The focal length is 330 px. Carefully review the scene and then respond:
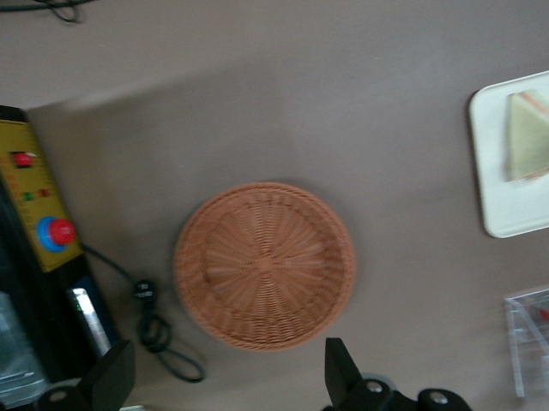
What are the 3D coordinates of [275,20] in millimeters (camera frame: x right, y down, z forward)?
(-2, -305, 531)

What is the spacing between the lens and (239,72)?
543 millimetres

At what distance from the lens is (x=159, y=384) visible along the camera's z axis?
0.620 meters

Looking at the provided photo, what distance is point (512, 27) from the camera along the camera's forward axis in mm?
540

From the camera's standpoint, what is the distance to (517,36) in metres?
0.543

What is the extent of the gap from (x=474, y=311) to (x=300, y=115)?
0.484m

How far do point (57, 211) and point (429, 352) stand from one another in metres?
0.694

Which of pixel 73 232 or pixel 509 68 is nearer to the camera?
pixel 73 232

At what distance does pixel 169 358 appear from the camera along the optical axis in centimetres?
60.8

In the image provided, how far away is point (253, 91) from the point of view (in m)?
0.549

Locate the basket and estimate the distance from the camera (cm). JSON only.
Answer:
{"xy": [265, 265], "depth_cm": 58.2}

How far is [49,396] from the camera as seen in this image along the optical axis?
0.319 ft

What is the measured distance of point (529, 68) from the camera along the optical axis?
21.66 inches

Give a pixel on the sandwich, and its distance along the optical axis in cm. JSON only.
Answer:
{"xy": [525, 135], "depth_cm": 56.2}

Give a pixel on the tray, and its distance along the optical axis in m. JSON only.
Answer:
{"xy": [506, 214], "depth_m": 0.588}

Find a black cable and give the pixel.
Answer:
[159,338]

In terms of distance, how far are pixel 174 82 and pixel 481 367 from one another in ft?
2.515

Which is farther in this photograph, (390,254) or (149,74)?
(390,254)

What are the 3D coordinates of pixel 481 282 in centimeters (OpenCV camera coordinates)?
(37.7, 13.3, 60.9)

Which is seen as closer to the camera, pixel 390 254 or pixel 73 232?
pixel 73 232

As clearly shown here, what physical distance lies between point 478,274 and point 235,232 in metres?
0.449
